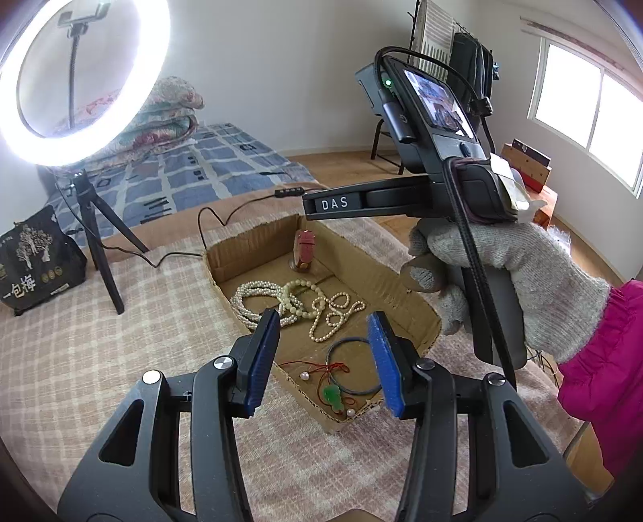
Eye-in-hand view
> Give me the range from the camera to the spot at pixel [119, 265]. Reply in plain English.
The scene depth at the spot at pixel [119, 265] is 12.4 inches.
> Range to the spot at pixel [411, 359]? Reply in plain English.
The picture puts the spot at pixel [411, 359] at a depth of 3.2 inches.
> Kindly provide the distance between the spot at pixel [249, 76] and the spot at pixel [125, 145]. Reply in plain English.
A straight line from the spot at pixel [249, 76] to the spot at pixel [125, 145] would be 35.0 inches long.
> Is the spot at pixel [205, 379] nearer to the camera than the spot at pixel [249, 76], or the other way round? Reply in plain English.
Weighing the spot at pixel [249, 76] against the spot at pixel [205, 379] for camera distance, the nearer is the spot at pixel [205, 379].
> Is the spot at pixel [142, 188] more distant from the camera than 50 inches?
no
